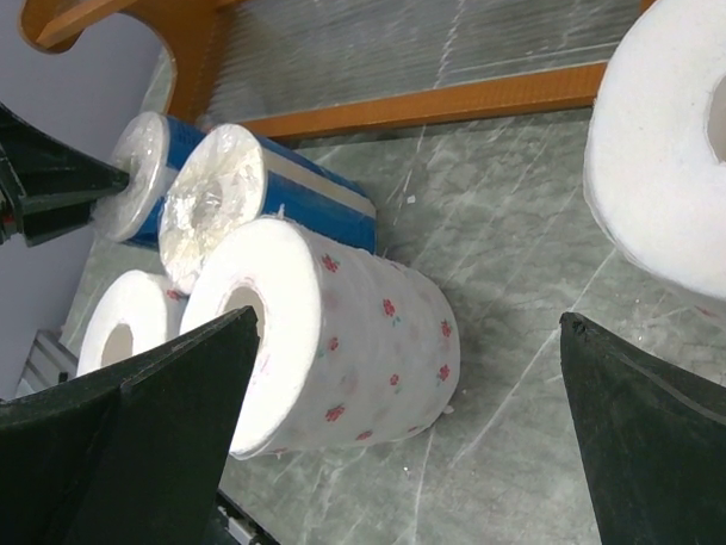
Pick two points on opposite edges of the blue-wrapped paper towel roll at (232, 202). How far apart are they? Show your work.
Real size ≈ 12.4 cm
Edges: (163, 218), (342, 179)
Size in pixels = √((342 − 163)² + (218 − 179)²) = 183 px
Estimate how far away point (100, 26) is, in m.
0.683
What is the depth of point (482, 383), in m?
0.295
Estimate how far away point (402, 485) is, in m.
0.310
